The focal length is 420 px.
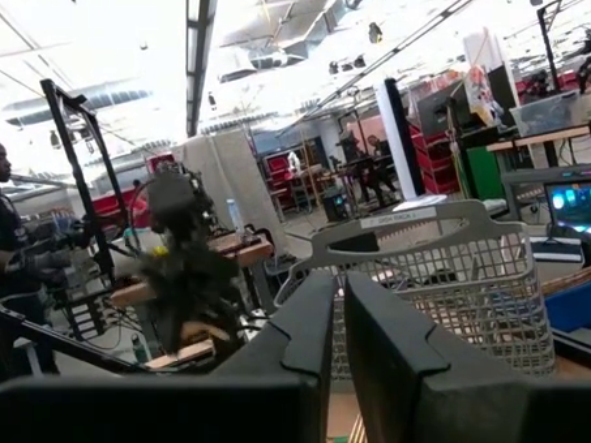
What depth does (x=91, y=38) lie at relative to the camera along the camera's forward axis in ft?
13.887

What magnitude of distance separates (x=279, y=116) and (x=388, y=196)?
1.721 metres

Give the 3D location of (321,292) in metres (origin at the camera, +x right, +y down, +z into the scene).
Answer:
(0.006, 0.015, 0.090)

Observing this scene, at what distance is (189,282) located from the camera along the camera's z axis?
1.846 feet

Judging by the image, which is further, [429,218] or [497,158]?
[497,158]

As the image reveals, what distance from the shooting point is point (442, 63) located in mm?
5184

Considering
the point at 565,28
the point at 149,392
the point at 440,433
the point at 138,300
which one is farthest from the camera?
the point at 565,28

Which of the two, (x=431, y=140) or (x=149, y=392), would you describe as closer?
(x=149, y=392)

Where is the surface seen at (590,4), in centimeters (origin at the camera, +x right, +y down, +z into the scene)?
(254.0, -186.9, 359.1)

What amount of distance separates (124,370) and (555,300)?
2.014m

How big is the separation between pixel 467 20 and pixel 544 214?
2.554 meters

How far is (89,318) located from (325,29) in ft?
15.144

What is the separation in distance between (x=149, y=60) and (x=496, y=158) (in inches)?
152.84

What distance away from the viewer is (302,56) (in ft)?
17.907

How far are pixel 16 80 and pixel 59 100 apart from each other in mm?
2947

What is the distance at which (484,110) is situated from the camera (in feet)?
13.111

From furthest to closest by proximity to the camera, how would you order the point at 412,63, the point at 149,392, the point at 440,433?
the point at 412,63
the point at 440,433
the point at 149,392

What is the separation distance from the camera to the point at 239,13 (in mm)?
4898

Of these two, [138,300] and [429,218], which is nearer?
[429,218]

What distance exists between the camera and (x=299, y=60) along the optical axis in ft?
17.925

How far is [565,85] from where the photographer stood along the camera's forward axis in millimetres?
3568

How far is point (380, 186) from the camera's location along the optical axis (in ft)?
17.786

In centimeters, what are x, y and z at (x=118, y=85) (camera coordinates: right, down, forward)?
(-209.4, -161.2, 502.7)
